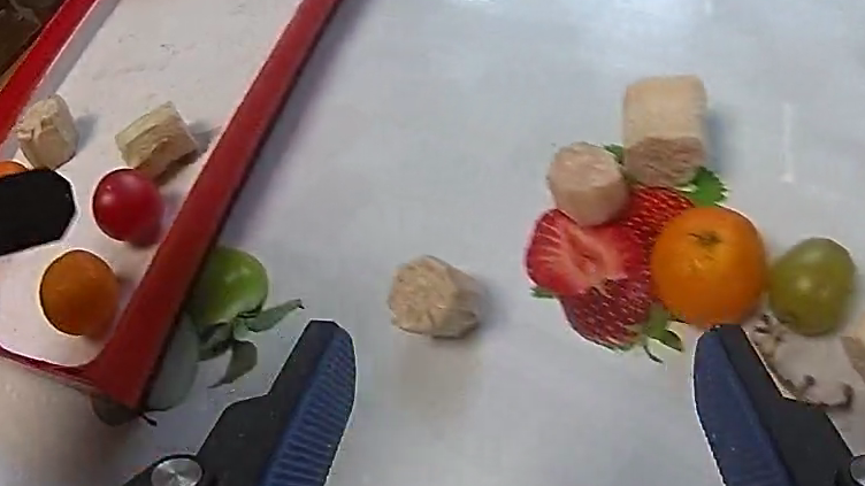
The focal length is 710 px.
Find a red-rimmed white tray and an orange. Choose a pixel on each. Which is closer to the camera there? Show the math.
Red-rimmed white tray: pixel (204, 13), depth ≈ 38.5 cm
Orange: pixel (709, 267), depth ≈ 18.6 cm
Comparison: 18.6 < 38.5
Answer: orange
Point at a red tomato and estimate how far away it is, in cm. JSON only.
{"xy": [128, 205], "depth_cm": 26.3}
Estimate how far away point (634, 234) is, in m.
0.23
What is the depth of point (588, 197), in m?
0.23
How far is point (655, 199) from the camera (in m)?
0.24
